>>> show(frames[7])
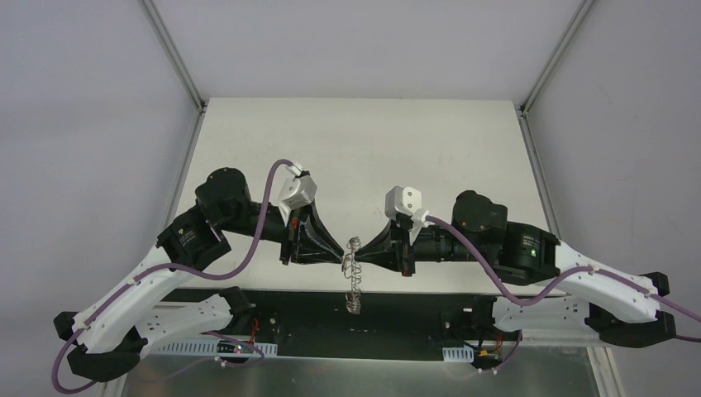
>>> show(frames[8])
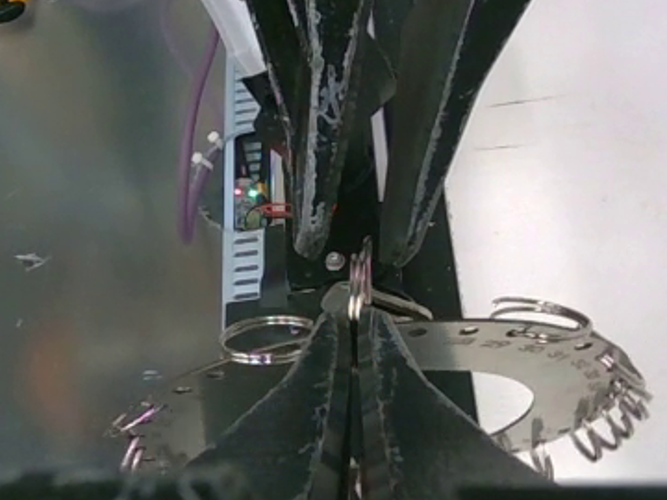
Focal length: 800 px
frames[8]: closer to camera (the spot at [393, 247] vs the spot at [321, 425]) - The spot at [321, 425].
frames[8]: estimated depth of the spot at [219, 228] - 60.0 centimeters.
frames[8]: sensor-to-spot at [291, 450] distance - 8.5 centimeters.
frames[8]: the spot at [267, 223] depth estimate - 59.6 centimeters.
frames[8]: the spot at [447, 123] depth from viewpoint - 15.9 centimeters.
